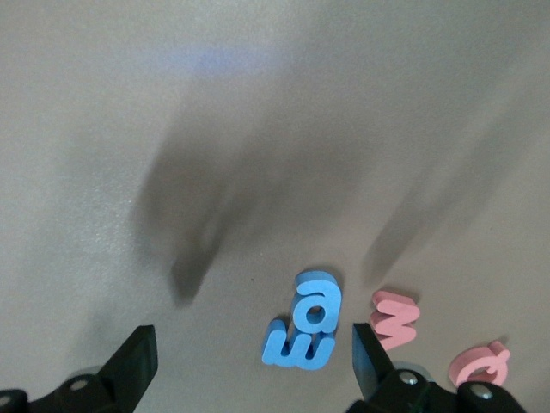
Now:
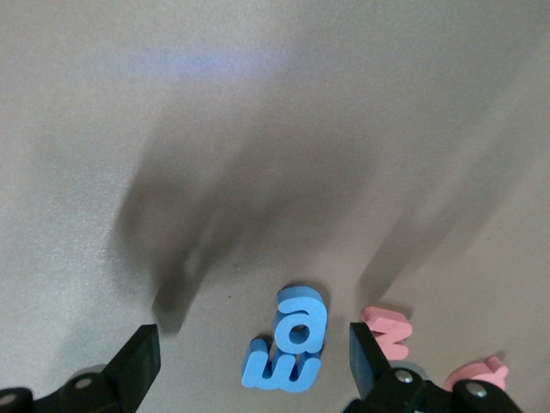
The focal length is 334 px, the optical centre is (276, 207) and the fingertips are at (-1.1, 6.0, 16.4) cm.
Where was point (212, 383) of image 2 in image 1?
[234, 360]
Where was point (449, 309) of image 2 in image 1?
[454, 294]
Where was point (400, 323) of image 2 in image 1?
[409, 307]
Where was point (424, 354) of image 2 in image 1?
[431, 336]
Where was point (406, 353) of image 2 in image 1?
[414, 335]
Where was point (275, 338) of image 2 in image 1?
[293, 318]
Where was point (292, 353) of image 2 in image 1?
[309, 332]
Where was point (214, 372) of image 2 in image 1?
[236, 350]
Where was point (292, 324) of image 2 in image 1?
[309, 306]
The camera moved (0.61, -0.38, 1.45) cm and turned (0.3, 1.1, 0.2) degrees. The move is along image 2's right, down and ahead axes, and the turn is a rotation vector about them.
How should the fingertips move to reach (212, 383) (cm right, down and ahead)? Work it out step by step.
Same point in image 1: (234, 360)
Lens distortion: small
Without the rotation = (234, 360) rotated by (-0.3, -1.1, -0.2) degrees = (228, 363)
Parallax in y = 363 - 383 = -20 px
Pixels from centre = 363 - 207 = 156 px
Depth = (focal length * move down - pixels from centre * move ahead) / parallax = (334 * (-0.38) - 156 * 1.45) / (-20) = (-126.92 - 226.2) / (-20) = -353.12 / (-20) = 17.7 cm
Right of the camera = (x - centre x) * depth / focal length = (212 - 276) * 17.7 / 334 = -3.4 cm
Down from the camera = (y - centre y) * depth / focal length = (383 - 207) * 17.7 / 334 = 9.3 cm
From the fingertips = (right, down, depth) - fingertips = (-3.4, 9.3, 17.7) - (-1.1, 6.0, 16.4) = (-2.3, 3.3, 1.3) cm
Is that point where the fingertips would close? no
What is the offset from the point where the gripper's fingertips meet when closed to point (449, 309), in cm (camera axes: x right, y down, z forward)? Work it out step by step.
Same point in image 1: (454, 294)
Lens distortion: small
Without the rotation = (454, 294) rotated by (-0.3, -1.1, -0.2) degrees = (446, 294)
Parallax in y = 294 - 309 = -15 px
Pixels from centre = 294 - 207 = 87 px
Depth = (focal length * move down - pixels from centre * move ahead) / parallax = (334 * (-0.38) - 87 * 1.45) / (-15) = (-126.92 - 126.15) / (-15) = -253.07 / (-15) = 16.9 cm
Right of the camera ~ 8.9 cm
Down from the camera ~ 5.2 cm
From the fingertips = (right, down, depth) - fingertips = (8.9, 5.2, 16.9) - (-1.1, 6.0, 16.4) = (10.0, -0.8, 0.5) cm
Is that point where the fingertips would close? no
